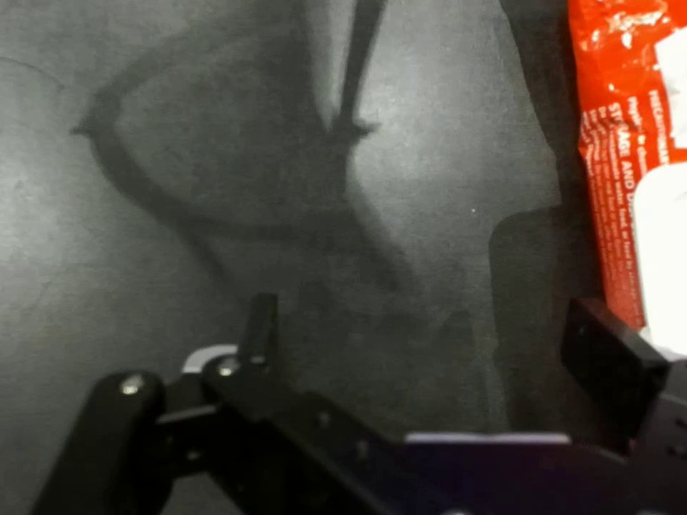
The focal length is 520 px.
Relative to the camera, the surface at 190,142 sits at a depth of 7.3 in.
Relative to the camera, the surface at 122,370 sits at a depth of 7.3 in.
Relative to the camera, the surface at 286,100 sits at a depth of 7.5 in.
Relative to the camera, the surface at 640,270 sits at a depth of 6.1 in.
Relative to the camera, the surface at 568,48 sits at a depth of 8.2 in.
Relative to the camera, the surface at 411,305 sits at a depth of 8.0 in.
